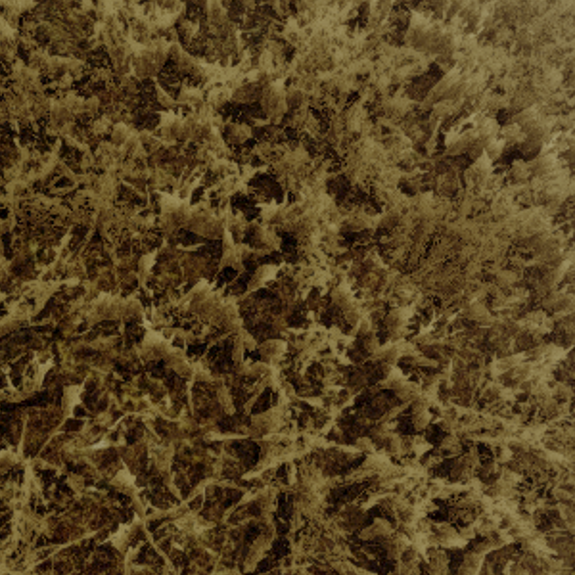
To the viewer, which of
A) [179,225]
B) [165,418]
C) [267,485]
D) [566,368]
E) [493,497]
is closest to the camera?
[267,485]

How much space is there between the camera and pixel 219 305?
3.02 m

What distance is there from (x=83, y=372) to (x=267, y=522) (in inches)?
42.5

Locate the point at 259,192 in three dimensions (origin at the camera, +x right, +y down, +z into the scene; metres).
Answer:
(-0.16, -0.57, 3.55)

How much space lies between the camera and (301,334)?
3.36 meters

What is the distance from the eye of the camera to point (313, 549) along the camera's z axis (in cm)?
298

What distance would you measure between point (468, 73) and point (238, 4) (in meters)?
1.62

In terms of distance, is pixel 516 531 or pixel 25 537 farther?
pixel 516 531

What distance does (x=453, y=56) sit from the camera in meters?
3.80

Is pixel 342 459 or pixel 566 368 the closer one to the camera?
pixel 342 459

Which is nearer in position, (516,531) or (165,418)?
(165,418)

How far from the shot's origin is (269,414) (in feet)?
9.66

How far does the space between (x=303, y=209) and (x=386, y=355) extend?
88cm

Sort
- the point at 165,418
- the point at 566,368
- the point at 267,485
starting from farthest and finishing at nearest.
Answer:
the point at 566,368 > the point at 165,418 > the point at 267,485

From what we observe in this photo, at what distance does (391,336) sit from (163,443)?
4.18 feet

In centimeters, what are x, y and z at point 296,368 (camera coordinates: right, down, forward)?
(5, 37, 315)

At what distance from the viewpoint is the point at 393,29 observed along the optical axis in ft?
13.7

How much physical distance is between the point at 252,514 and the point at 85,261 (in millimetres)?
1449

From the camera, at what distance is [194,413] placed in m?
3.11

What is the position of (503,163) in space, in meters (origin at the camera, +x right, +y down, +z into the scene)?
(1.48, -0.86, 4.10)

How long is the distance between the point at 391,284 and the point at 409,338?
49 centimetres

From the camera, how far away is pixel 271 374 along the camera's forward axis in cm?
300

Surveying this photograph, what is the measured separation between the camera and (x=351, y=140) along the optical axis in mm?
3751
